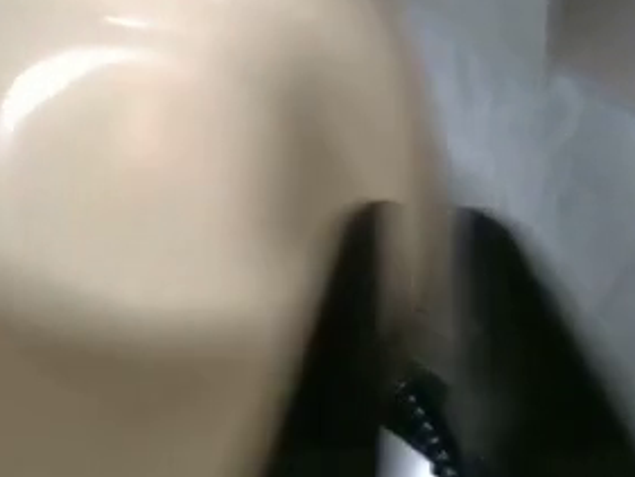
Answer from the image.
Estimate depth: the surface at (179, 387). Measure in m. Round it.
0.18

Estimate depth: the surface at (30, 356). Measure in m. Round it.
0.18

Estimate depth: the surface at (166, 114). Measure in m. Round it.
0.17

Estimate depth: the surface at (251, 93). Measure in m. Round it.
0.17

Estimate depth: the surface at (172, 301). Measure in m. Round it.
0.18

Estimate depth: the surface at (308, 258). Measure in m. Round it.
0.17

